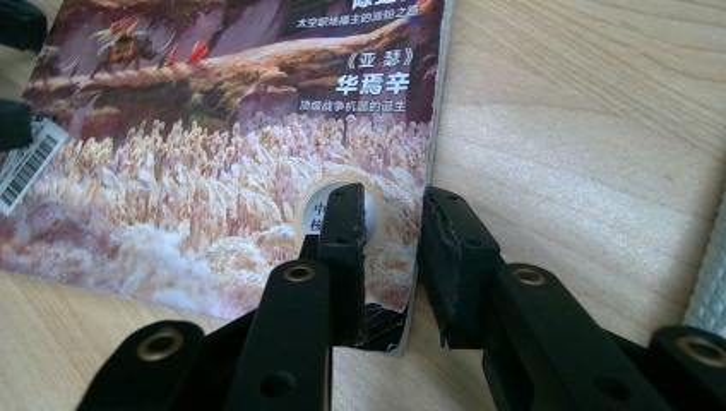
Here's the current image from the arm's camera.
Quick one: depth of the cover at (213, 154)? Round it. ~12 cm
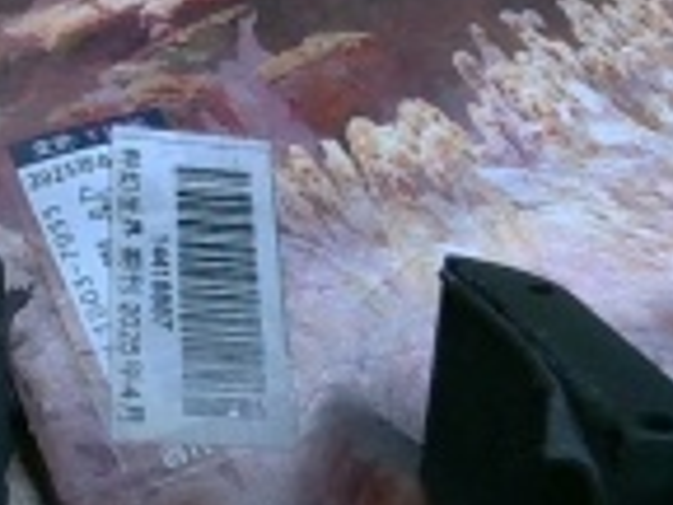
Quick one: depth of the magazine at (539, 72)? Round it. ~15 cm
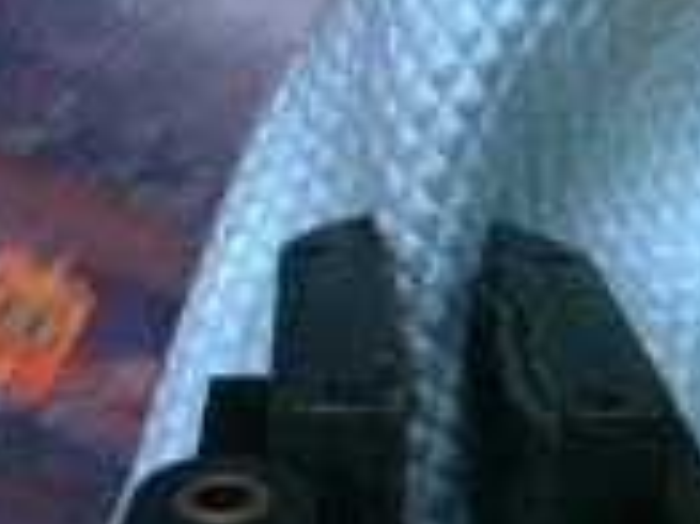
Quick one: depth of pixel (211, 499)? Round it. ~7 cm
